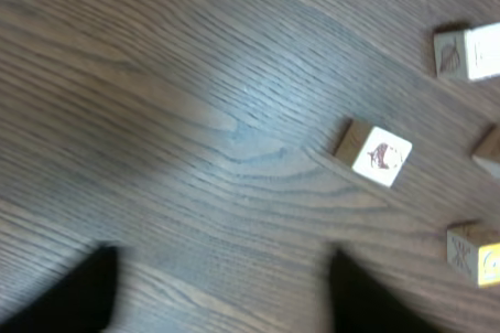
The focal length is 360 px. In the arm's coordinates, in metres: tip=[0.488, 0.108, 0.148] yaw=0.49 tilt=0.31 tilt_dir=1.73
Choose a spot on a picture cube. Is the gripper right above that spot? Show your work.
Picture cube: at (481, 249)
Spot straight below the gripper: (186, 147)
Gap right in the image ≈ 0.203 m
Gap up in the image ≈ -0.068 m
Image right, in the arm's axes = (cos(yaw), sin(yaw)) = (cos(0.49), sin(0.49)) = (0.882, 0.471)
Image up, in the arm's axes = (-sin(yaw), cos(yaw)) = (-0.471, 0.882)
Move = gap right × image right + gap up × image up = 0.203 × (0.882, 0.471) + (-0.068) × (-0.471, 0.882) = (0.211, 0.036) m
Goal = tip + move = (0.488, 0.108) + (0.211, 0.036) = (0.699, 0.144) m
Distance to move = √(0.211² + 0.036²) = 0.214 m
Lined up (within 0.02 m)? 0.214 ≥ 0.02, so no
